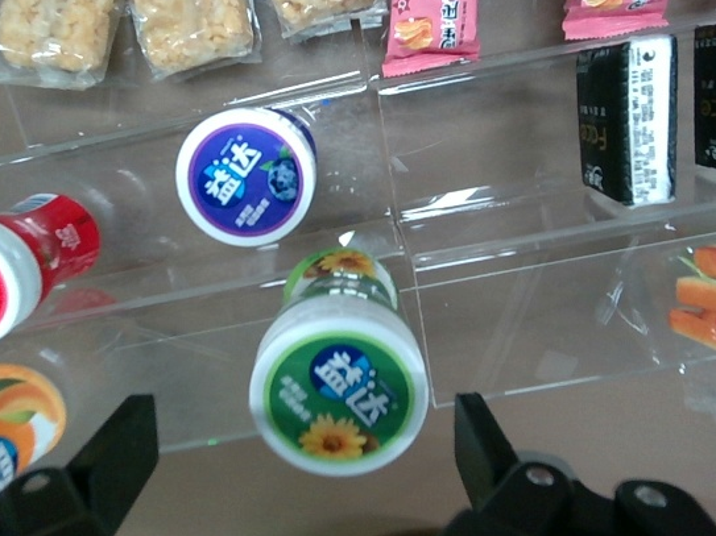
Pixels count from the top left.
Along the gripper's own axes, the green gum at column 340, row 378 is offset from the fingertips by 0.4 inches to the right, 0.3 inches up and 0.1 inches back.
